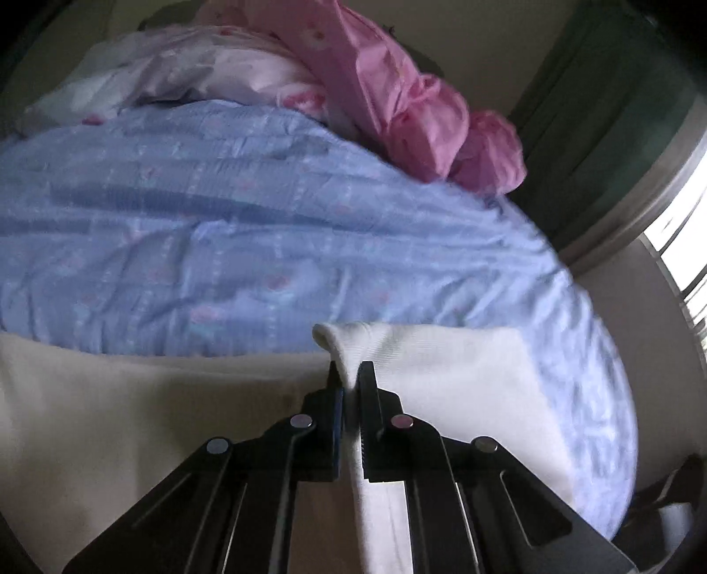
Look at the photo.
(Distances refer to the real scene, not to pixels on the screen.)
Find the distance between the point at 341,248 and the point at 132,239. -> 211 millimetres
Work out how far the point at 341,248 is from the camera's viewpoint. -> 274 millimetres
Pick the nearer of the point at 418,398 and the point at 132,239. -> the point at 418,398
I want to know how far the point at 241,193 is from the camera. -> 232 millimetres
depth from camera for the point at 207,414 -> 126 millimetres
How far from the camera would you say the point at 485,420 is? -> 161 millimetres
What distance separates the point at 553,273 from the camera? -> 545 millimetres
